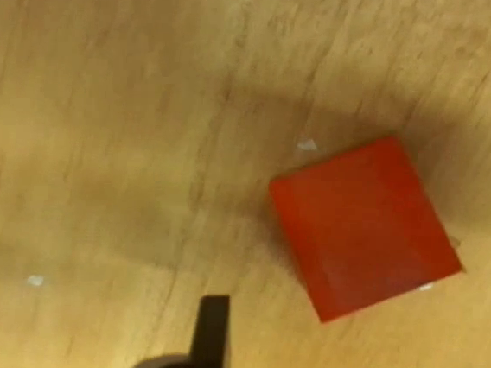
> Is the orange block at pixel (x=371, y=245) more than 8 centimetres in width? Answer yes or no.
No
